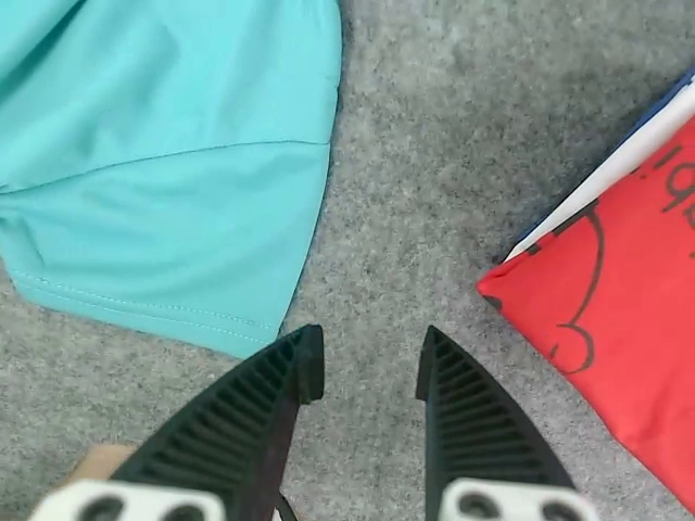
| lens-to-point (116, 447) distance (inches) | 9.0 |
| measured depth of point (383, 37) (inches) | 7.3 |
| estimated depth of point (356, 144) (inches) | 7.7 |
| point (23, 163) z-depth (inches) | 7.5 |
